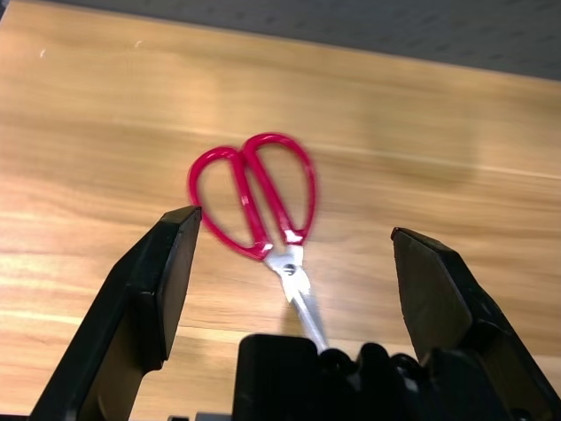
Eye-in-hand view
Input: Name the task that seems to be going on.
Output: Picking up the scissors
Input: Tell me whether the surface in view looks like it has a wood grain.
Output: Yes, it does.
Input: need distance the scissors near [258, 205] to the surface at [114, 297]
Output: About 17.5cm apart.
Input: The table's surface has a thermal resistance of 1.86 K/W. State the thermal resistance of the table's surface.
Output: The table's surface has a thermal resistance of 1.86 K/W.
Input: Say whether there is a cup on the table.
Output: No, there is no cup in view on the table.
